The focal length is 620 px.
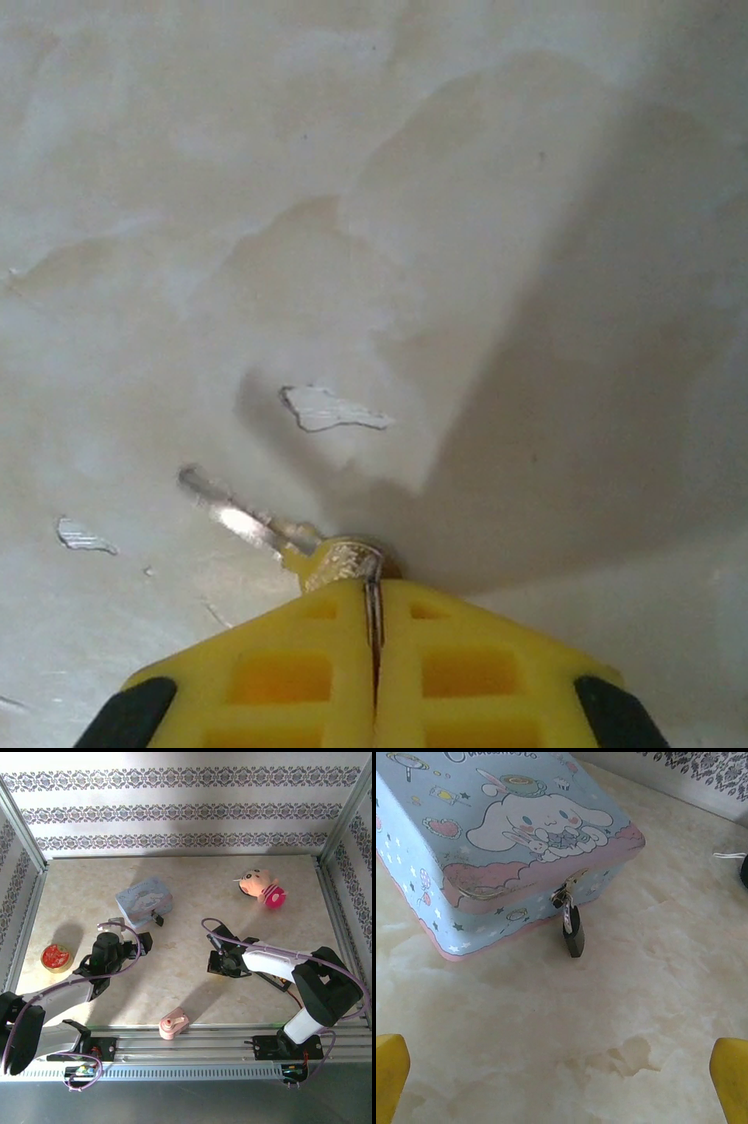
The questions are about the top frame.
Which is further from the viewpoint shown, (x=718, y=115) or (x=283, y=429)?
(x=283, y=429)

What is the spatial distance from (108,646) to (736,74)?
0.131 meters

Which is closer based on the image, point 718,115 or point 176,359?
point 718,115

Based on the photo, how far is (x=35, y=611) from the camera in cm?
11.3

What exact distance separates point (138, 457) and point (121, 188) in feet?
0.142

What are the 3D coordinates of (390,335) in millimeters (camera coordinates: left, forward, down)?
(-2, 88, -5)

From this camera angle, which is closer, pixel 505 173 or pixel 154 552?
pixel 505 173

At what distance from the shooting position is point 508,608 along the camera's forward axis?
0.093 metres

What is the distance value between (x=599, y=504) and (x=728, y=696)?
3.4 cm

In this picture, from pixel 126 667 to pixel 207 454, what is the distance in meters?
0.047

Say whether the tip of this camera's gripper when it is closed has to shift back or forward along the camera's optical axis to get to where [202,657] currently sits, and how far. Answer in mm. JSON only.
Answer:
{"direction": "back", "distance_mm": 25}

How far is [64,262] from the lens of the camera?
0.097 m

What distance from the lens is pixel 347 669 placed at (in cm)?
6.5

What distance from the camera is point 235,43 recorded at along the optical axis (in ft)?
0.278

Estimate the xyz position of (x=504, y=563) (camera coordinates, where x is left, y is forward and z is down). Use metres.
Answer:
(-0.019, 0.091, 0.028)

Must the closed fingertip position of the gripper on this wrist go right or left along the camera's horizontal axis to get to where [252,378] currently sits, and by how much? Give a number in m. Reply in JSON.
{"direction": "left", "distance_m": 0.018}

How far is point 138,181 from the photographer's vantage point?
9.2 centimetres

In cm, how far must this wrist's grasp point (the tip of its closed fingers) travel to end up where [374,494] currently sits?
1.8

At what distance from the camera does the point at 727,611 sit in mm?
86

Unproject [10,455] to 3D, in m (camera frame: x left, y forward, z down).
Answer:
(0.065, 0.107, 0.015)

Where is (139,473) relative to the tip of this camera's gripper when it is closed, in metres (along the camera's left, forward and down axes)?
(0.039, 0.009, -0.020)

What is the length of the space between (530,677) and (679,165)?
0.206 feet

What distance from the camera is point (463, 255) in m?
0.084

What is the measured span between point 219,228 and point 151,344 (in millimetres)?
22

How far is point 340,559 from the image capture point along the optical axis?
9.5 centimetres
